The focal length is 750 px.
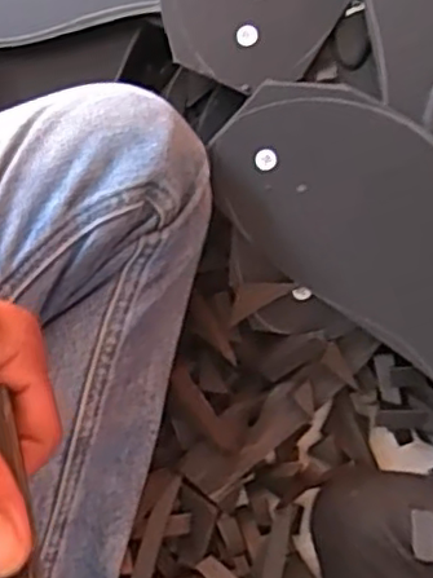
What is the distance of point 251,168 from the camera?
40.3cm

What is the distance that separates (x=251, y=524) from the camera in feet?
1.44

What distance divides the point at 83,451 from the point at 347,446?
6.33 inches

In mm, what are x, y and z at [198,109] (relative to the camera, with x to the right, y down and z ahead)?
(-11, -114, 469)

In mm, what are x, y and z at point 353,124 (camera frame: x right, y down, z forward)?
(70, -85, 388)

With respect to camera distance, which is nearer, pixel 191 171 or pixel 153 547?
pixel 191 171

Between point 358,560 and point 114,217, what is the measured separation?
0.21 metres

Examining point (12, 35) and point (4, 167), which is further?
point (12, 35)

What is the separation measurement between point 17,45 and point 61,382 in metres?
0.21

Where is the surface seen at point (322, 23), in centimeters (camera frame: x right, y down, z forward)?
(5.6, -14.0, 39.2)

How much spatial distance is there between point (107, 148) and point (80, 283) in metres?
0.07

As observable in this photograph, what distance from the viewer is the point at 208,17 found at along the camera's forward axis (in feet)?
1.32

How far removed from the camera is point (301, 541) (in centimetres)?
44.9

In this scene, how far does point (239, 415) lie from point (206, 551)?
7.1 cm

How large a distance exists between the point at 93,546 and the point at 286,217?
0.647 feet

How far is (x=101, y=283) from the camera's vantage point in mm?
367

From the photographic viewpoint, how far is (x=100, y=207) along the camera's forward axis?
34.1cm

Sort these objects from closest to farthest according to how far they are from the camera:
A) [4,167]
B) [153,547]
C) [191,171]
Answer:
1. [4,167]
2. [191,171]
3. [153,547]

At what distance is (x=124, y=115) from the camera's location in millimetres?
359

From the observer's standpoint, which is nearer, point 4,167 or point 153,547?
point 4,167

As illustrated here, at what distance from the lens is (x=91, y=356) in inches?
14.33

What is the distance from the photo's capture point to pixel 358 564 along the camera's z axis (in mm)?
401

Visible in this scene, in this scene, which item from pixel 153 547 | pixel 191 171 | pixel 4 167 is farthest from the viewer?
pixel 153 547
